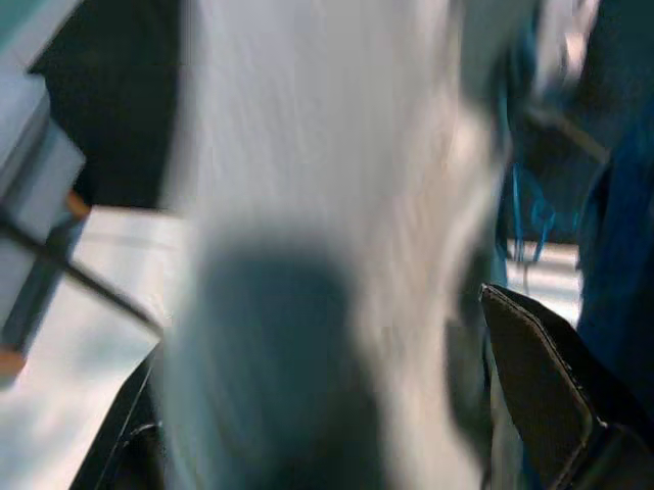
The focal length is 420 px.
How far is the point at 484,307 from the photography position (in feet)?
0.348

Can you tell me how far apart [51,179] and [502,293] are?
0.956m

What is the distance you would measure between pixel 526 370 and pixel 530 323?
1.0 centimetres

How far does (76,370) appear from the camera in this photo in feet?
2.571

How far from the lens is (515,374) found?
9.2 cm

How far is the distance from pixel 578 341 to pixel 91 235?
975 mm

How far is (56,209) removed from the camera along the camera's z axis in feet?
2.837

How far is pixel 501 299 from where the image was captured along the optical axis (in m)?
0.101

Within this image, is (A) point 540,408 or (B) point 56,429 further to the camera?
(B) point 56,429

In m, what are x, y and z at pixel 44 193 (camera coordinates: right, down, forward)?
(-0.561, -0.091, 0.827)

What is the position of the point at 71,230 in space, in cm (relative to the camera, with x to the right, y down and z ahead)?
(-55.1, -1.9, 89.8)

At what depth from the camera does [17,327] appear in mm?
822

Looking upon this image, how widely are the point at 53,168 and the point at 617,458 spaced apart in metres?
0.992

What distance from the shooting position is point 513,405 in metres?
0.094

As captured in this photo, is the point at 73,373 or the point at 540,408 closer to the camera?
the point at 540,408

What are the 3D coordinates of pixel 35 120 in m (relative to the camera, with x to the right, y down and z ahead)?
(-0.559, -0.227, 0.801)

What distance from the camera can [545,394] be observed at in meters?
0.081

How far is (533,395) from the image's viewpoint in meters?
0.084

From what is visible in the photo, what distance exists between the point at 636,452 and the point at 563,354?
0.018 m

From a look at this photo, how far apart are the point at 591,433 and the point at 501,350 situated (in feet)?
0.105
